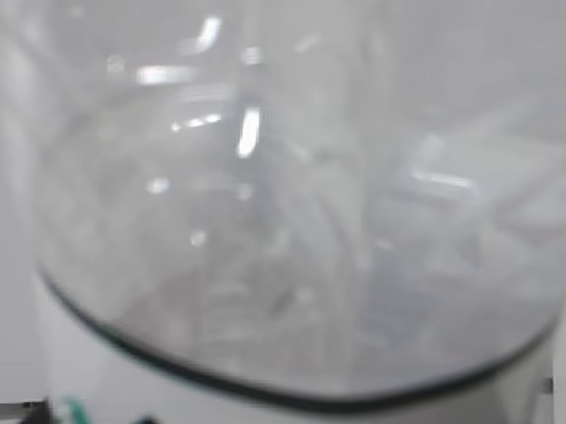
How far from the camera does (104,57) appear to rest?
0.31 metres

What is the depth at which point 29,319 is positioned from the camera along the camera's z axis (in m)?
0.34

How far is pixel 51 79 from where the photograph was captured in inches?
12.32

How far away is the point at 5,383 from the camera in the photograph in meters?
0.33
